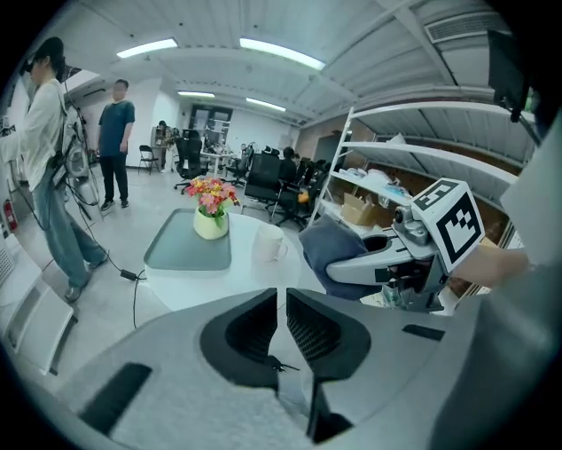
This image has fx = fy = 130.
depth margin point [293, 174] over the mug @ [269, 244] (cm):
186.3
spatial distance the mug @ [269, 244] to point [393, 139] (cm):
163.0
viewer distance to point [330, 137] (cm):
228.1
